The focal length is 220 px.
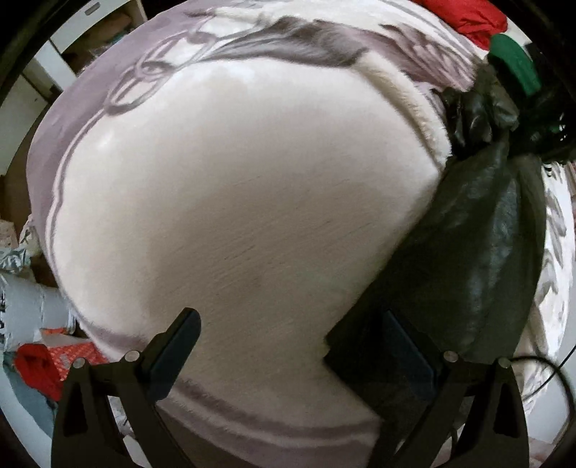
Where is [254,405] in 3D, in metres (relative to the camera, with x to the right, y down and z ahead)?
(-0.028, 0.115, 0.127)

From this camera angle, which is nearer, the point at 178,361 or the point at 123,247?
the point at 178,361

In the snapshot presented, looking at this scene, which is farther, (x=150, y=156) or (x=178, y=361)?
(x=150, y=156)

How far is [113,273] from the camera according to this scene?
0.14 metres

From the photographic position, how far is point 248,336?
13.6 cm

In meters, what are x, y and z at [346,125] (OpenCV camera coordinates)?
(0.046, -0.104, 0.163)

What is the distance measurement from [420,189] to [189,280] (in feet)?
0.65

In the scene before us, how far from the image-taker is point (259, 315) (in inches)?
5.48

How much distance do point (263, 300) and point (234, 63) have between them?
9.47 inches

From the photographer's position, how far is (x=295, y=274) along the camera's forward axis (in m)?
0.15

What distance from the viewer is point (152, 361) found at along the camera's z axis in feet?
0.21

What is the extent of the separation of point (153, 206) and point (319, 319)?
0.15 metres

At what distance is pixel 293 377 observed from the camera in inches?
5.22

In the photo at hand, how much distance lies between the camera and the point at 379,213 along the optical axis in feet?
0.51

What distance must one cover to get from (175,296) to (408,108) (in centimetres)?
26.9

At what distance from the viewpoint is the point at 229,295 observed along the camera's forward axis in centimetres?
13.9
